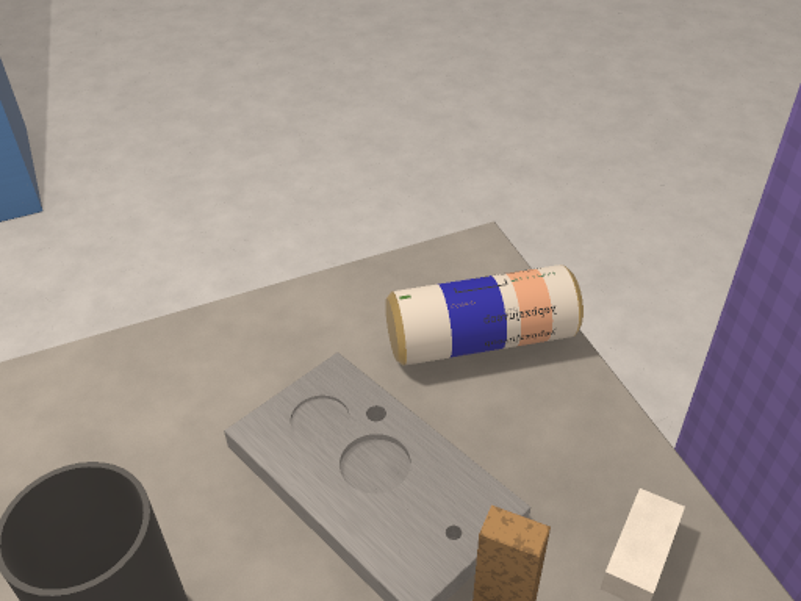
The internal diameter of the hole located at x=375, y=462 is 4.5 cm.
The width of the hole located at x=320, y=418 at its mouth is 3.9 cm.
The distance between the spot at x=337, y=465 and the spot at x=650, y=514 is 19.1 cm.
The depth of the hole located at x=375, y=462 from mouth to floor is 0.6 cm.
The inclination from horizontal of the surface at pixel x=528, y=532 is 0 degrees.
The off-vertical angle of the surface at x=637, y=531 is 90 degrees.
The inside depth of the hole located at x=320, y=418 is 0.3 cm.
